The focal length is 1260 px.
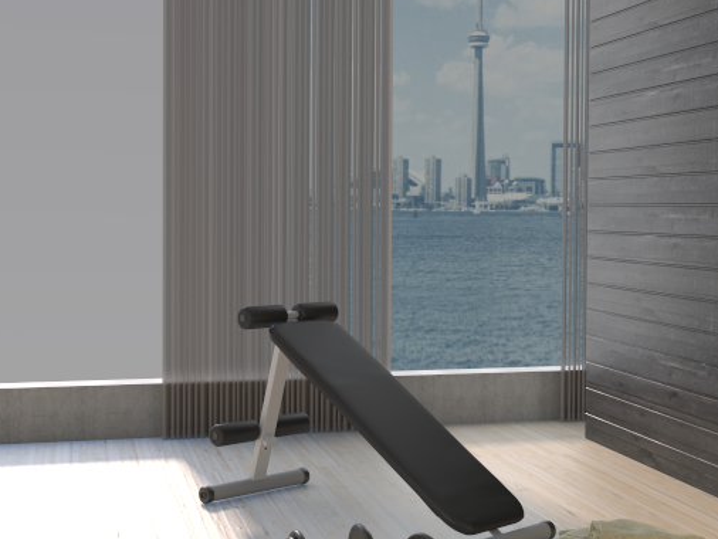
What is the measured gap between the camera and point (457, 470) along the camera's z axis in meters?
4.21

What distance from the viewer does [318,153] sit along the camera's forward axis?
6.20m

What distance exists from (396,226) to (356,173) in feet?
99.7

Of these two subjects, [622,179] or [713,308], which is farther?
[622,179]

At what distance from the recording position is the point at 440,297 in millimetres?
36352

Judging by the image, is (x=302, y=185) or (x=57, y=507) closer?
(x=57, y=507)

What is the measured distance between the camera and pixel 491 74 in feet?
117

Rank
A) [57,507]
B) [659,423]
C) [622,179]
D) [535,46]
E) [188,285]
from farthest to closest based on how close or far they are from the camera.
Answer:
[535,46]
[188,285]
[622,179]
[659,423]
[57,507]

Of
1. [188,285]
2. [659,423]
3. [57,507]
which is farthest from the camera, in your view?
[188,285]

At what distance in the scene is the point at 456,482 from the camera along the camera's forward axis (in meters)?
4.14

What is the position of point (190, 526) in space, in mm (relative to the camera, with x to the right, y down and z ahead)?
(-579, 892, 4449)

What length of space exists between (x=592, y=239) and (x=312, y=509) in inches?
82.8

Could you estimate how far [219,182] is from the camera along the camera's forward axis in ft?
20.1

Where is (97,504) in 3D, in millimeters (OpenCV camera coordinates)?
(-969, 873, 4806)

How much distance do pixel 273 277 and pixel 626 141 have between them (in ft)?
6.01

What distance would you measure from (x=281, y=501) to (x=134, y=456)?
115 centimetres

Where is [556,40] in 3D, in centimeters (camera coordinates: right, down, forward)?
(557, -646, 3501)

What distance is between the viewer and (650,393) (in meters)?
5.37

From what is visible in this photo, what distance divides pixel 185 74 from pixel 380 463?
6.77 ft

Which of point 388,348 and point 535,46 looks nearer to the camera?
point 388,348

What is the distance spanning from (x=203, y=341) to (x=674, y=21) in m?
2.66

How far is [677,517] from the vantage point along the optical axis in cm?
450

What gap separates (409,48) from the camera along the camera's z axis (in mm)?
36319
